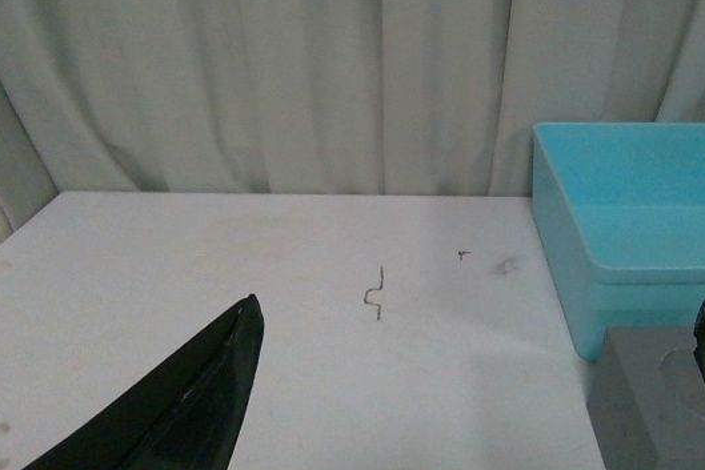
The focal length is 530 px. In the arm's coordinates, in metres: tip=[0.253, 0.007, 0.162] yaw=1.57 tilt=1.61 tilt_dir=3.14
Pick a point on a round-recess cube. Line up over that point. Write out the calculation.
Round-recess cube: at (653, 410)
Going straight down, the gripper lands: below the image
Offset right in the image ≈ 0.122 m
Offset up in the image ≈ 0.117 m
Image right, in the arm's axes = (cos(yaw), sin(yaw)) = (cos(1.57), sin(1.57)) = (0.001, 1.000)
Image up, in the arm's axes = (-sin(yaw), cos(yaw)) = (-1.000, 0.001)
Move = offset right × image right + offset up × image up = 0.122 × (0.001, 1.000) + 0.117 × (-1.000, 0.001) = (-0.117, 0.122) m
New position = tip + move = (0.253, 0.007) + (-0.117, 0.122) = (0.136, 0.129) m
Length of the move = √((-0.117)² + 0.122²) = 0.169 m
Lined up before moving (within 0.02 m)? 0.169 ≥ 0.02, so no
